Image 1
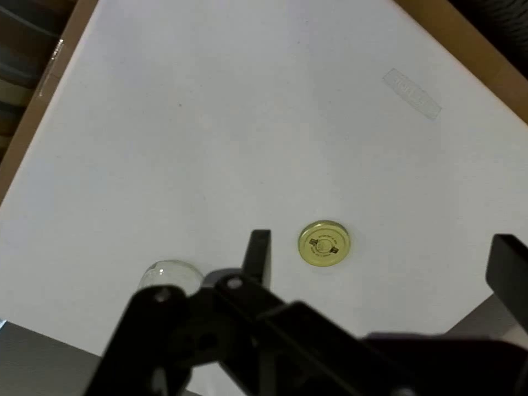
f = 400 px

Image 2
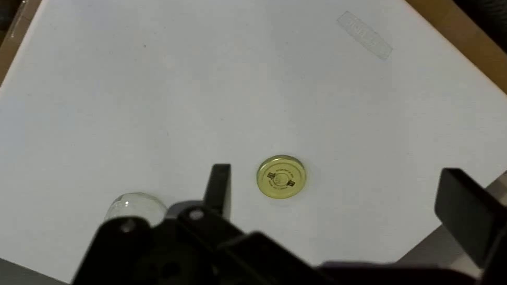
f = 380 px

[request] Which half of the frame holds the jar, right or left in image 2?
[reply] left
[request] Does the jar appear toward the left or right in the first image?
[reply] left
